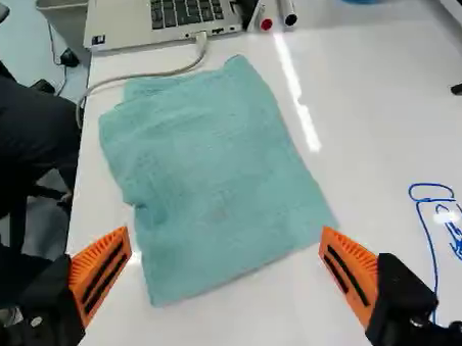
> How far away from the viewer does the green towel sit?
A: 6 inches
B: 14 inches
C: 9 inches
D: 4 inches
C: 9 inches
> Teleop here, how wide is the green towel so I can set the jaws?
A: 7 inches
B: 47 inches
C: 13 inches
D: 25 inches
A: 7 inches
